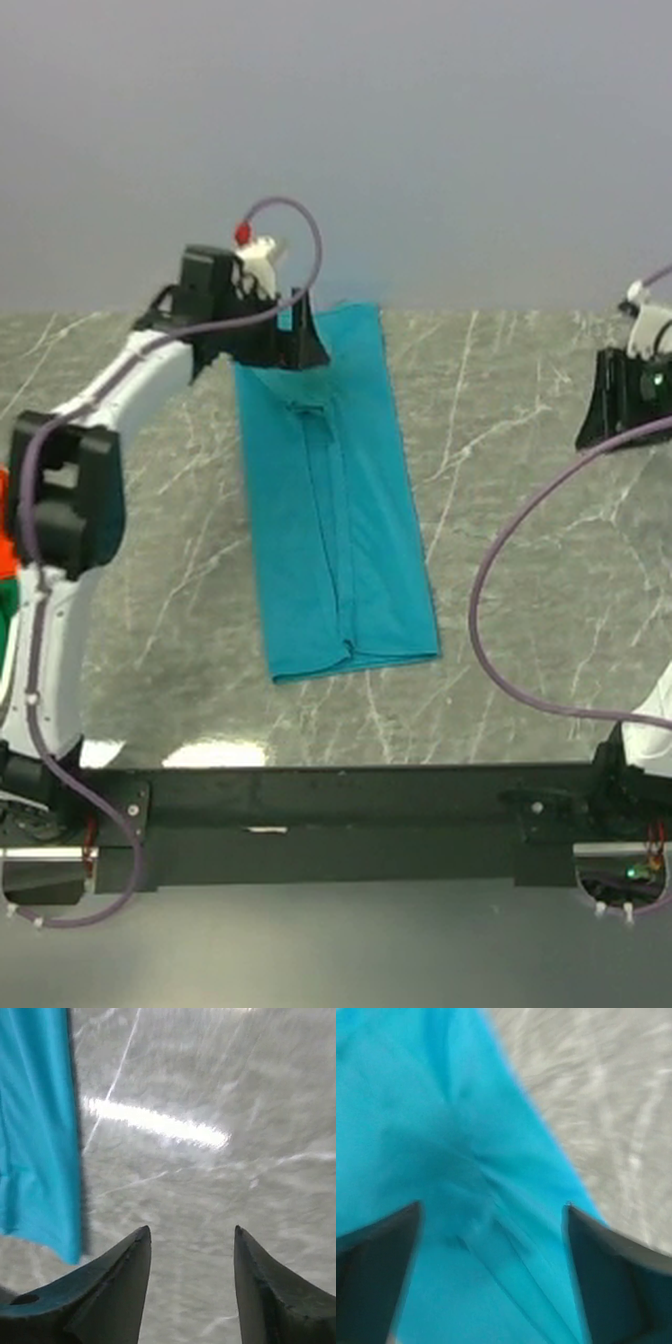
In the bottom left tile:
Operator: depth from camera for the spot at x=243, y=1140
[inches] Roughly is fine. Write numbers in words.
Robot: Eleven inches
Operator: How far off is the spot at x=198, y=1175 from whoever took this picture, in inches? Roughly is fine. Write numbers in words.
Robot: Thirteen inches
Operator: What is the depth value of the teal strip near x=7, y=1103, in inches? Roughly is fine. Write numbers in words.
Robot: Fifteen inches
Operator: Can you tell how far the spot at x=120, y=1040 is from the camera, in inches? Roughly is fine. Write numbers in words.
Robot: Twelve inches
